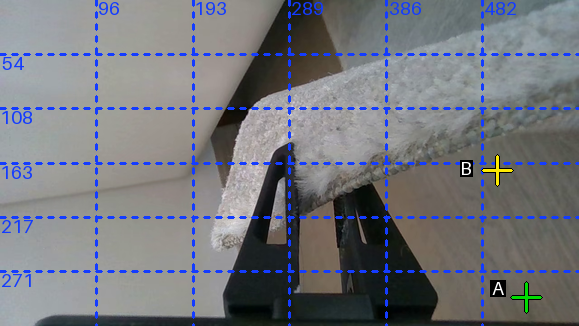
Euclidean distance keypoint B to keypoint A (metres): 0.134
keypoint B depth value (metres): 0.318
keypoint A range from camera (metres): 0.301
